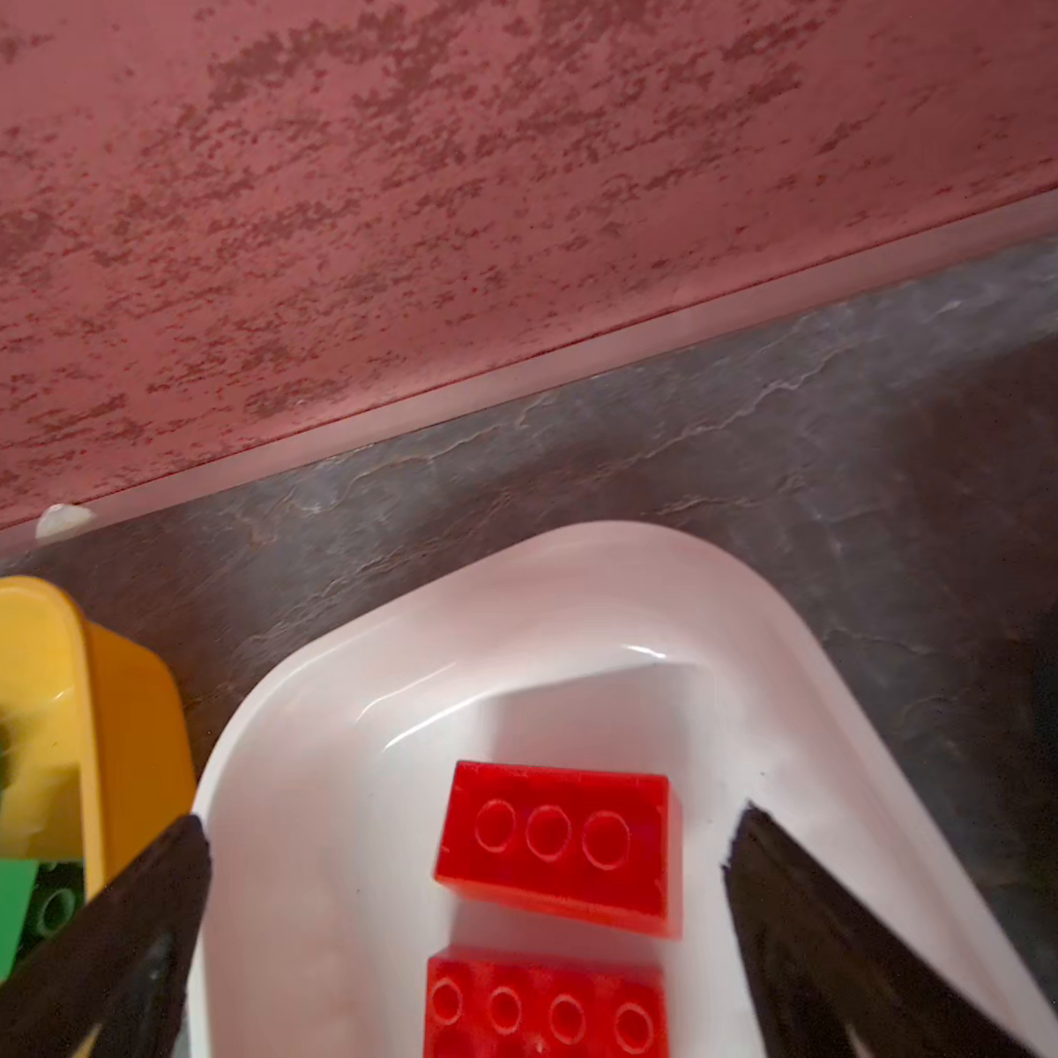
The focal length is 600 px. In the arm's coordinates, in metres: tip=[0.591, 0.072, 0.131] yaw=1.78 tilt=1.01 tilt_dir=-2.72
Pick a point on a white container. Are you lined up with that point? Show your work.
White container: pixel (815, 659)
Going straight down, the gripper lands at: (551, 857)
Gap right in the picture ≈ 0.069 m
Gap up in the picture ≈ 0.034 m
Picture right, in the arm's axes = (cos(yaw), sin(yaw)) = (cos(1.78), sin(1.78)) = (-0.208, 0.978)
Picture up, in the arm's axes = (-sin(yaw), cos(yaw)) = (-0.978, -0.208)
Move = gap right × picture right + gap up × picture up = 0.069 × (-0.208, 0.978) + 0.034 × (-0.978, -0.208) = (-0.048, 0.060) m
New position = tip + move = (0.591, 0.072) + (-0.048, 0.060) = (0.543, 0.132) m
Length of the move = √((-0.048)² + 0.060²) = 0.077 m
Lined up (within 0.02 m)? 0.077 ≥ 0.02, so no
